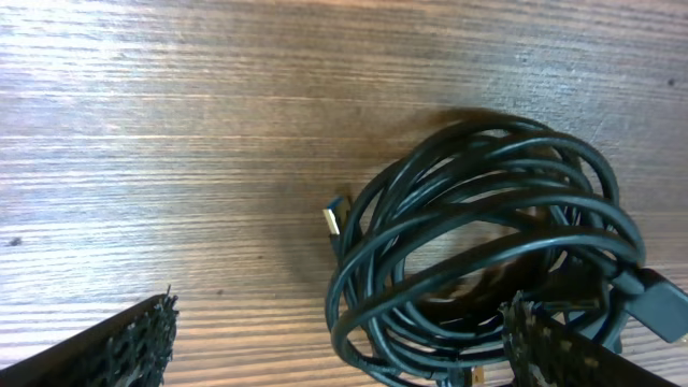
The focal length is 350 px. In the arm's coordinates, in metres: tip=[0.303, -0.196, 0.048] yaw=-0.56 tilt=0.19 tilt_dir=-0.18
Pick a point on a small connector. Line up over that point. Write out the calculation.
Small connector: at (335, 213)
Where the gripper would land: (318, 218)
Offset right in the image ≈ 0.008 m
Offset up in the image ≈ 0.003 m
Image right, in the arm's axes = (cos(yaw), sin(yaw)) = (cos(-0.56), sin(-0.56)) = (0.847, -0.531)
Image up, in the arm's axes = (-sin(yaw), cos(yaw)) = (0.531, 0.847)
Move = offset right × image right + offset up × image up = 0.008 × (0.847, -0.531) + 0.003 × (0.531, 0.847) = (0.008, -0.002) m
New position = tip + move = (0.303, -0.196) + (0.008, -0.002) = (0.311, -0.198) m
Length of the move = √(0.008² + (-0.002)²) = 0.008 m
Lined up before the move (within 0.02 m)? 0.008 < 0.02, so yes
